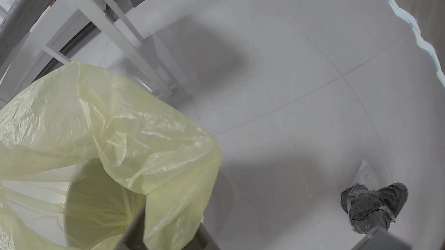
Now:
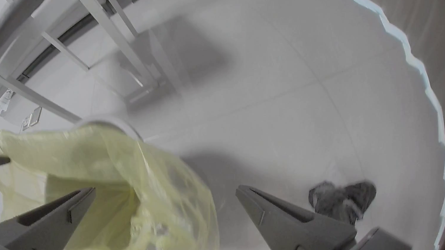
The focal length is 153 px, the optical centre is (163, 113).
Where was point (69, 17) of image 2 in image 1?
[70, 28]
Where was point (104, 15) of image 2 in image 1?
[107, 21]
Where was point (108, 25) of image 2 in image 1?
[112, 31]
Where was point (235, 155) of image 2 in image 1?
[263, 164]
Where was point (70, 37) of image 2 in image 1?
[73, 48]
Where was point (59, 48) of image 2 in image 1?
[62, 60]
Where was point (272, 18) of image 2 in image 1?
[283, 11]
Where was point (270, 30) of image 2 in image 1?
[284, 24]
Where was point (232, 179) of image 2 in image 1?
[262, 189]
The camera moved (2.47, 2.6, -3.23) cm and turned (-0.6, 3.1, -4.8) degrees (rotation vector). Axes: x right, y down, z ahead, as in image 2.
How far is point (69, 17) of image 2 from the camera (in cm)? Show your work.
Same point in image 1: (70, 28)
Lens distortion: too large to triangulate
Depth by eye ≈ 91.5 cm
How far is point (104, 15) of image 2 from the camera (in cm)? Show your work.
Same point in image 1: (107, 21)
Lens distortion: too large to triangulate
Depth by eye ≈ 29.2 cm
